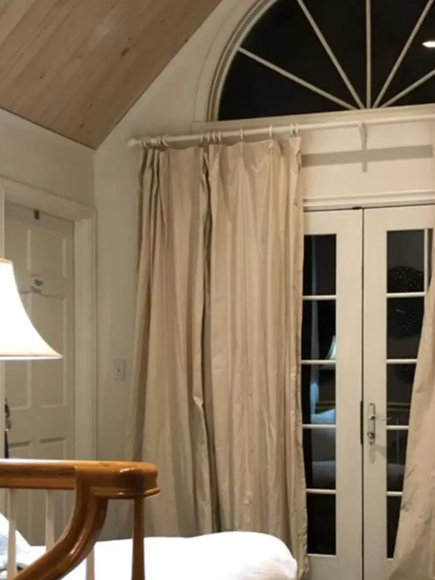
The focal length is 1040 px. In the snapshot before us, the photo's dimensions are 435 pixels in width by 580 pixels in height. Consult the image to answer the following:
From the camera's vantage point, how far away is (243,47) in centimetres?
583

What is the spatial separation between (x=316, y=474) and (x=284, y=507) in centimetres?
29

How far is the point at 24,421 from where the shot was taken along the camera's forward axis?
5172mm

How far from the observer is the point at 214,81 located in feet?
19.0

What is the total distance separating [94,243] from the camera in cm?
585

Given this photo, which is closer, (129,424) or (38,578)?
(38,578)

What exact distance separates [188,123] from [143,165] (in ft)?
1.16

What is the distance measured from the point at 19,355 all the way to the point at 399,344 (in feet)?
9.63

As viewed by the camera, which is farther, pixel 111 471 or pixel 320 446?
pixel 320 446

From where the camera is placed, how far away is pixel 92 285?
5.81 meters

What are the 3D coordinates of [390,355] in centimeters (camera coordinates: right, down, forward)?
(89, 34, 540)

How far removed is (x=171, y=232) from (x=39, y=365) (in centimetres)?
100

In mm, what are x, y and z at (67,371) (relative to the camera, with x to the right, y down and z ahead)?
(-820, 443, 5667)

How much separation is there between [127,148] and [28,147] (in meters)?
0.84

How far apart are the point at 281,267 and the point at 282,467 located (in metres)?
1.03

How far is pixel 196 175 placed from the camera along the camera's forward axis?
5.63m

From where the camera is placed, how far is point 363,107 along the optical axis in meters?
5.55

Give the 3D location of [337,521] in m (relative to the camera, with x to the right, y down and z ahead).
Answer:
(0.63, 1.21, 5.39)

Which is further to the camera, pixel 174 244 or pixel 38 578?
pixel 174 244

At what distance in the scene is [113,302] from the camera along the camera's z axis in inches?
231

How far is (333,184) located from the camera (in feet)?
18.1
